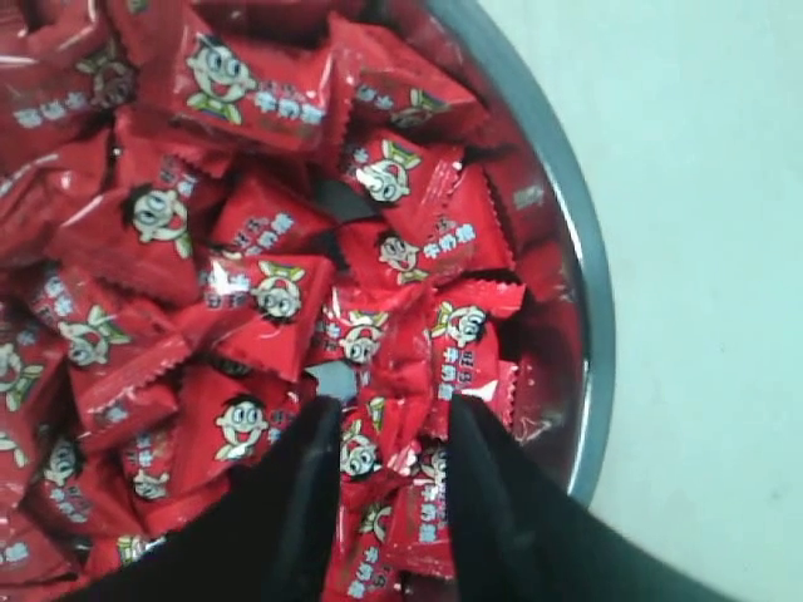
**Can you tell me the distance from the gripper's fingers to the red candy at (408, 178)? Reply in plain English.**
The fingertips are 6.3 centimetres from the red candy at (408, 178).

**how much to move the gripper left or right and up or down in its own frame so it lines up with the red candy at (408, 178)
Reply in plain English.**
To line the gripper up with the red candy at (408, 178) in its own frame, it should move 0.3 centimetres to the right and 4.1 centimetres up.

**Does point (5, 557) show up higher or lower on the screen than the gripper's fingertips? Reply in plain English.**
Point (5, 557) is lower in the photo.

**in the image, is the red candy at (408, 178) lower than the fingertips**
No.

